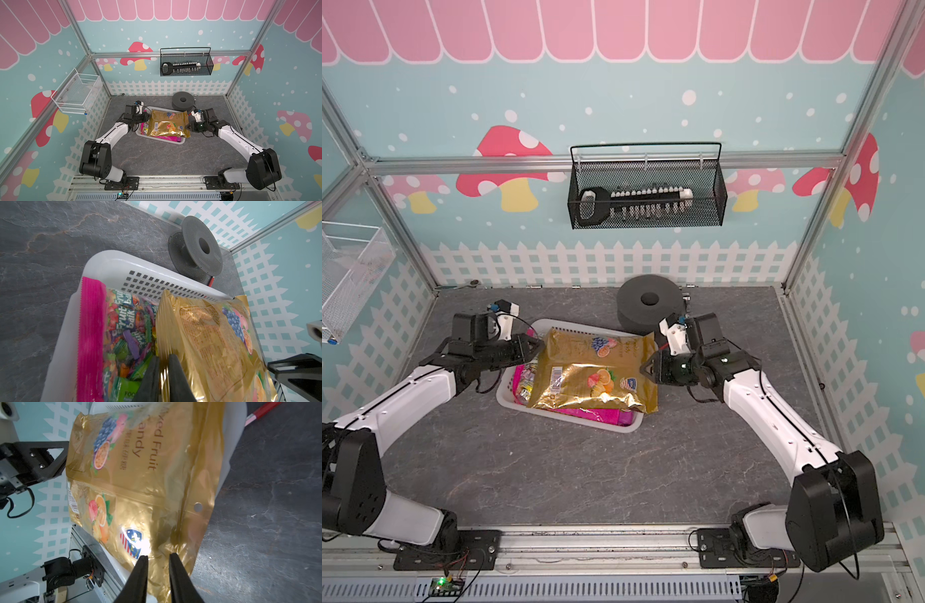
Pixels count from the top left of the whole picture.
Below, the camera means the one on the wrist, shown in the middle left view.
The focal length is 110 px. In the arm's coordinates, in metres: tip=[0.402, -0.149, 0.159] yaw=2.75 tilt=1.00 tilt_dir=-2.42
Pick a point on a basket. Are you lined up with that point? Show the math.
Basket: at (118, 263)
Where the gripper would land if lowered vertically: (162, 361)
Error right in the picture ≈ -0.041 m
Error up in the picture ≈ 0.103 m
Picture right, in the arm's axes = (cos(yaw), sin(yaw)) = (cos(2.75), sin(2.75)) = (-0.924, 0.382)
Picture up, in the arm's axes = (-sin(yaw), cos(yaw)) = (-0.382, -0.924)
Move = error right * picture right + error up * picture up = -0.041 * (-0.924, 0.382) + 0.103 * (-0.382, -0.924) = (-0.001, -0.111) m
Goal = tip + move = (0.402, -0.149) + (-0.001, -0.111) = (0.401, -0.260) m
Length of the move = sqrt((-0.001)^2 + (-0.111)^2) = 0.111 m
Lined up (within 0.02 m)? 0.111 >= 0.02, so no
